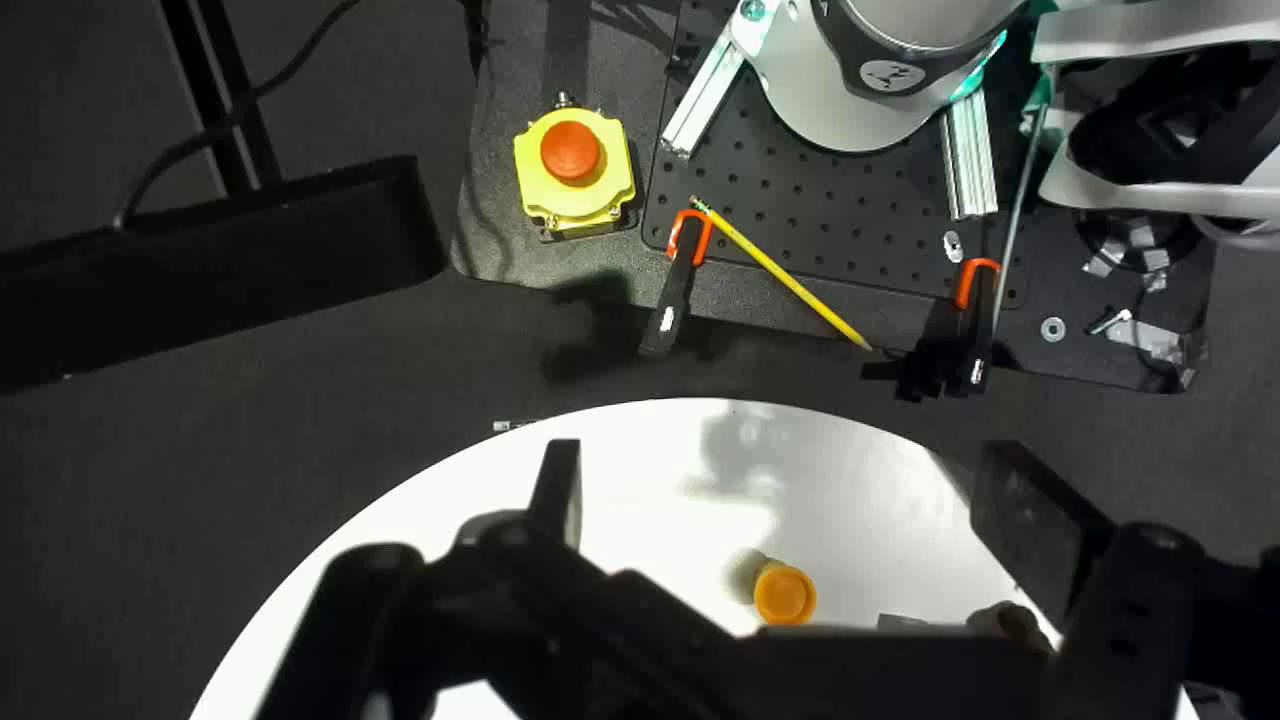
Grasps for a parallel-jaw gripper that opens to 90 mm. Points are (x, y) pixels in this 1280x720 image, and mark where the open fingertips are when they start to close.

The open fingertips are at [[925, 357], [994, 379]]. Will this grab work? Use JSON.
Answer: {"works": true}

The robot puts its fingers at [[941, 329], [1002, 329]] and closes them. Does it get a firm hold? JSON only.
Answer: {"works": true}

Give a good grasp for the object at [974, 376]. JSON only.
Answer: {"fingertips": [[949, 322], [997, 335]]}

